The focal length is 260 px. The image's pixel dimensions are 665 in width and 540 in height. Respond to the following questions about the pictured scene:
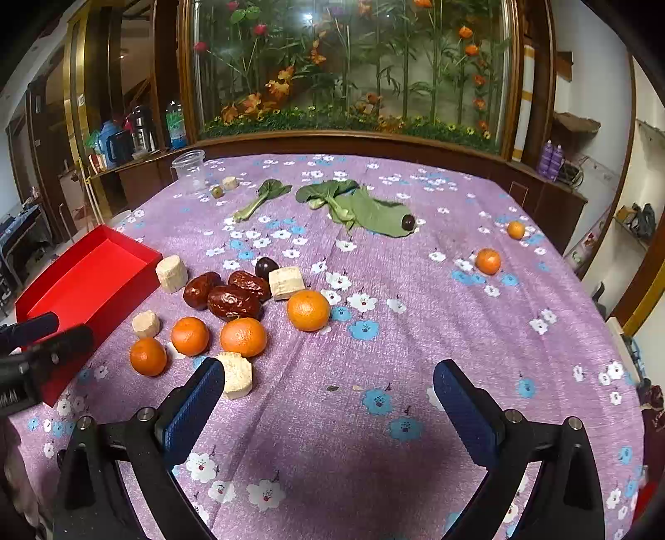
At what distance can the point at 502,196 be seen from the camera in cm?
48.2

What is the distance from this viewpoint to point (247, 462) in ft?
0.434

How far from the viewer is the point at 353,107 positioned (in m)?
1.085

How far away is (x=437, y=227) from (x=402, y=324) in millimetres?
210

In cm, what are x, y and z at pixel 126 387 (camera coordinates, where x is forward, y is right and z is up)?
(16.1, -18.0, -9.0)

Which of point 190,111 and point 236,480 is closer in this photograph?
point 236,480

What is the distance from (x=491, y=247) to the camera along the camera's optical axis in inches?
12.67

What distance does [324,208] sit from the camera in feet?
1.274

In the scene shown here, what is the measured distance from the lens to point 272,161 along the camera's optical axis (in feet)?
1.987

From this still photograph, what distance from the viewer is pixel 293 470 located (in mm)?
130

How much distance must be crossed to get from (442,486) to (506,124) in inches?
60.90

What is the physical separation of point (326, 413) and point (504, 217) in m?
0.479

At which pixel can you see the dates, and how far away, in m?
(233, 301), 0.210 m

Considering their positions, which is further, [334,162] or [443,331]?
[334,162]

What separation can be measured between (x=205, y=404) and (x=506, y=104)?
1.621 meters

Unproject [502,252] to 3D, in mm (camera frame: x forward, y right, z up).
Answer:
(314, 259, 51)

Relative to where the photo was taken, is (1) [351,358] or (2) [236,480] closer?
(2) [236,480]

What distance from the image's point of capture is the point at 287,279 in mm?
231
